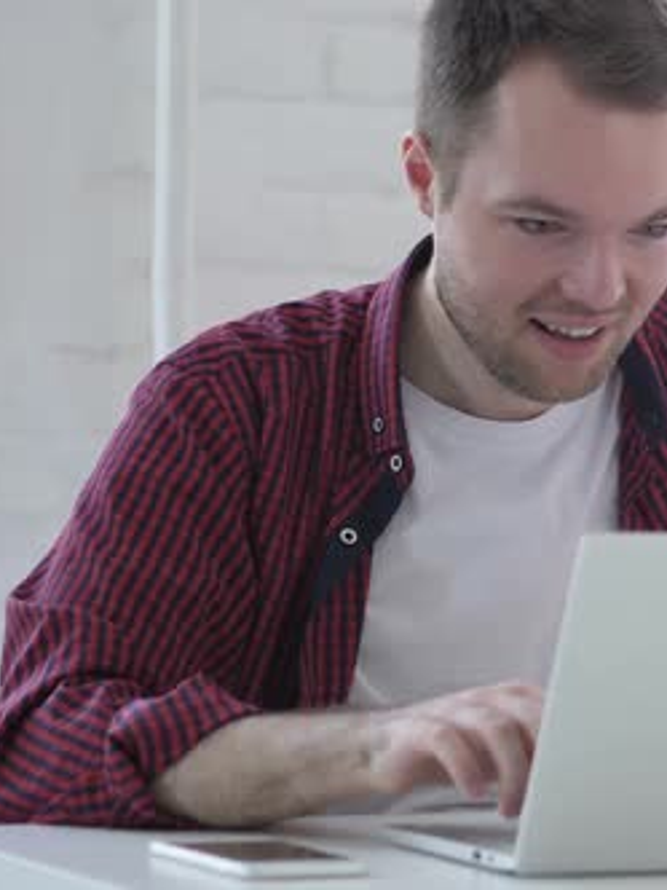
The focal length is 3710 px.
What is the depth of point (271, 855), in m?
2.08
